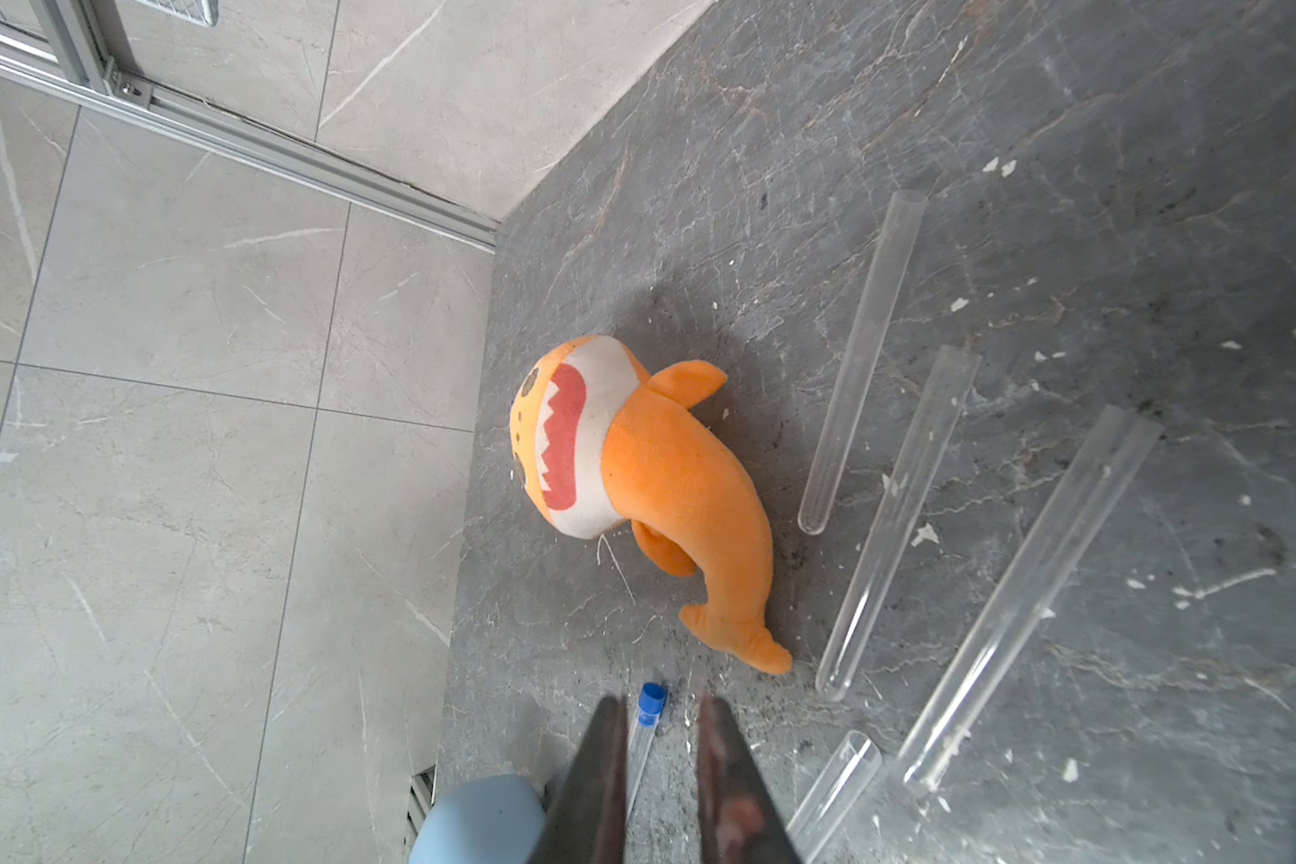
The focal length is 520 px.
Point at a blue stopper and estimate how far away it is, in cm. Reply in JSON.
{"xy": [651, 697], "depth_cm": 32.4}
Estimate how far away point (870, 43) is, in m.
0.27
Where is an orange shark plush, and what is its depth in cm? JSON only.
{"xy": [615, 453], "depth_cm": 27.9}
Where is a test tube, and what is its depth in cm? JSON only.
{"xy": [906, 207], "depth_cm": 23.6}
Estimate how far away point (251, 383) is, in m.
0.61
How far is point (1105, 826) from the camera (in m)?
0.16
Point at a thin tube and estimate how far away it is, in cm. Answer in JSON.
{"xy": [1119, 441], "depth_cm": 16.4}
